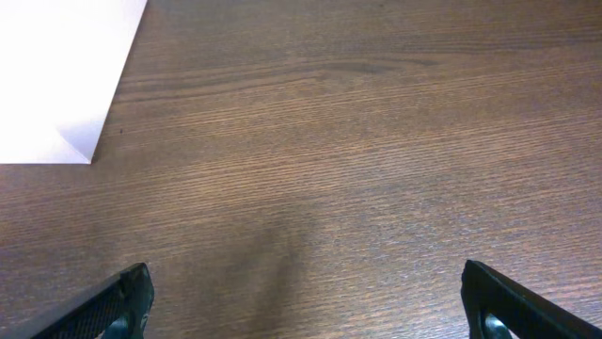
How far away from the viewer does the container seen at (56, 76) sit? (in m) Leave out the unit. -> 0.182
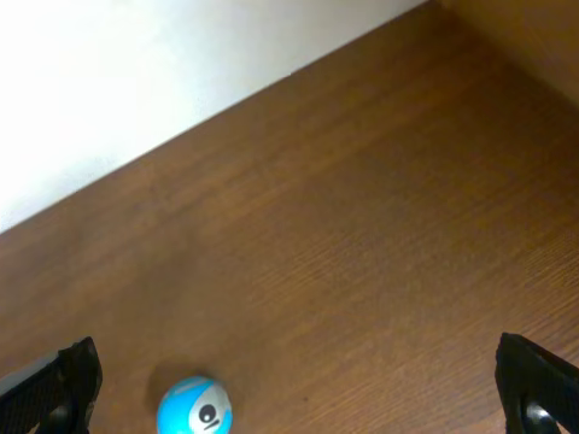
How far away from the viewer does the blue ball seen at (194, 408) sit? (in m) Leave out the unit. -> 0.292
